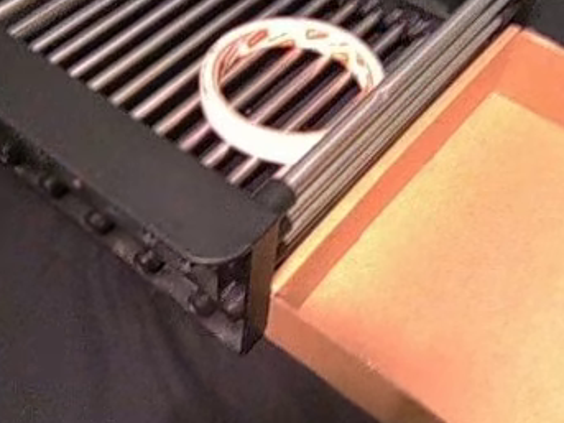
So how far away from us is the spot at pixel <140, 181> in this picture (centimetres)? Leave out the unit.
20.2

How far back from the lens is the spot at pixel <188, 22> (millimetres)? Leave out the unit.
367

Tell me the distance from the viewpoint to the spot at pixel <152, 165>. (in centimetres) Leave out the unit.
20.7

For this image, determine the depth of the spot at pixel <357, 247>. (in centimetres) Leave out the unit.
29.7

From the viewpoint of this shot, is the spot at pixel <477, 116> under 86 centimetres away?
yes

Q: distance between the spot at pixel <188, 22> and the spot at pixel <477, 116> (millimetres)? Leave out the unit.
165

